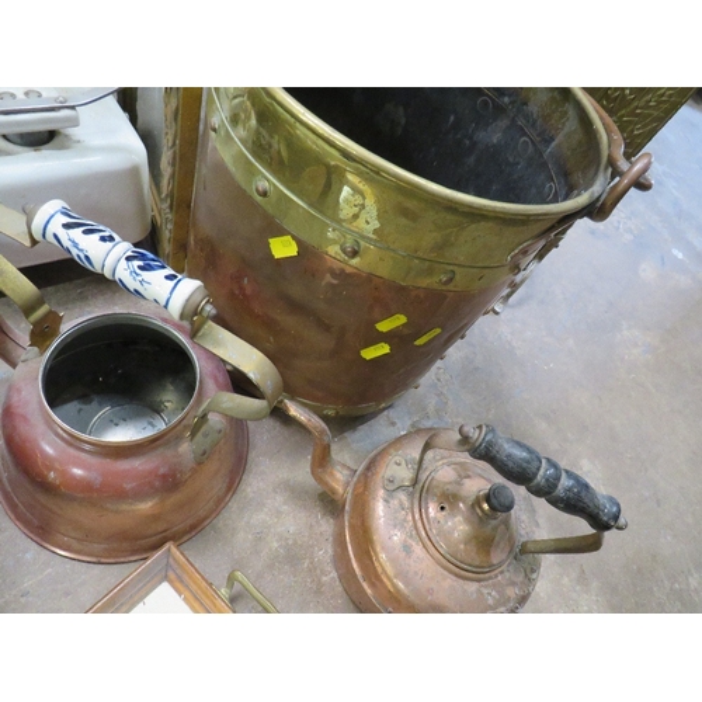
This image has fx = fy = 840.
How long is the black wooden kettle handle at pixel (544, 478)? Answer in a sentence.
The length of the black wooden kettle handle at pixel (544, 478) is about 136 mm.
Need the closer of the copper kettle with wooden handle at pixel (447, 518) and the brass bucket rim to the camera. Answer in a sentence.
Between the copper kettle with wooden handle at pixel (447, 518) and the brass bucket rim, the one more in the foreground is the brass bucket rim.
